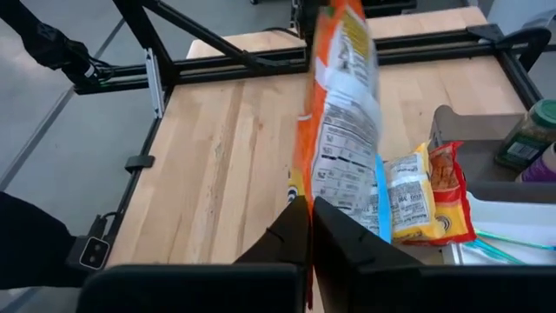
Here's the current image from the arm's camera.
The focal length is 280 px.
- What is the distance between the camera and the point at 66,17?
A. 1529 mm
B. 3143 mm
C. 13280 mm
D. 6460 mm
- B
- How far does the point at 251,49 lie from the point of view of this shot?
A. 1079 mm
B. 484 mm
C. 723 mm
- C
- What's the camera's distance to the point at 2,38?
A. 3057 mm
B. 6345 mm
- A
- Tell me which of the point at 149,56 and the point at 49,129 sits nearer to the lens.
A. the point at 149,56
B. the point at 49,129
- A
